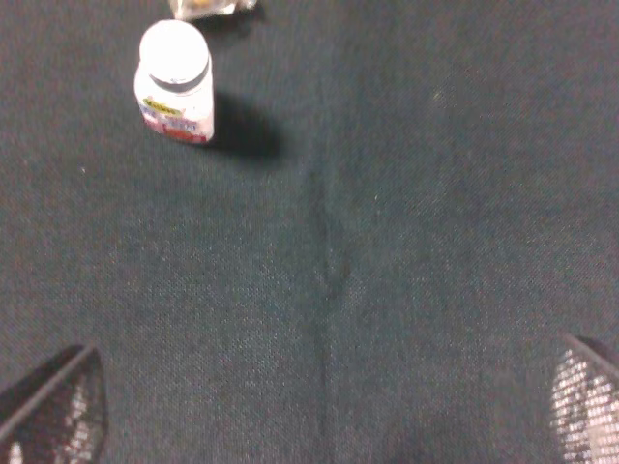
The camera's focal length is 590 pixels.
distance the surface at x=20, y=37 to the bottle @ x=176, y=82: 0.13 m
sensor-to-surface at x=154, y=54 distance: 0.27 m
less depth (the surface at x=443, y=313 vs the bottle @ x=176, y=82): the bottle @ x=176, y=82
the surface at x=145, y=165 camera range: 0.35 m
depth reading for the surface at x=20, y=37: 0.34 m
